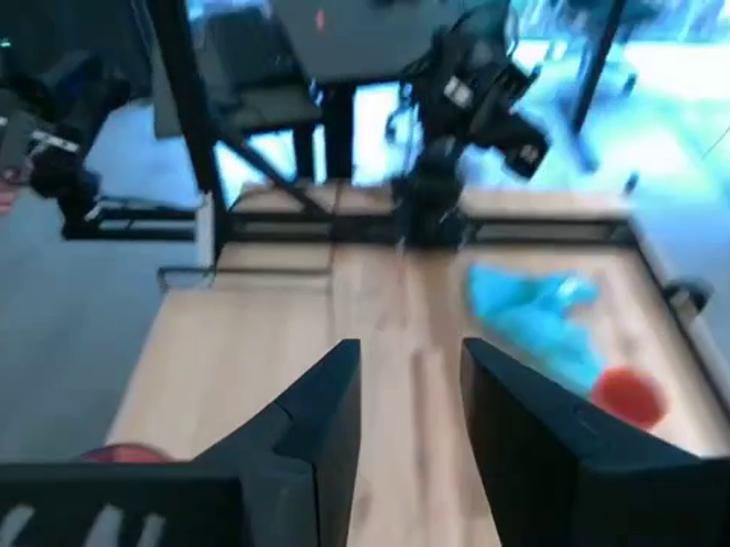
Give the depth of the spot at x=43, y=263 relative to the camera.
203.2 centimeters

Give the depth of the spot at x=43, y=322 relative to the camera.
181.3 centimeters

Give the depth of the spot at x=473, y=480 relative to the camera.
58.1 centimeters

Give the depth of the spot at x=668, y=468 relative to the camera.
4.2 centimeters

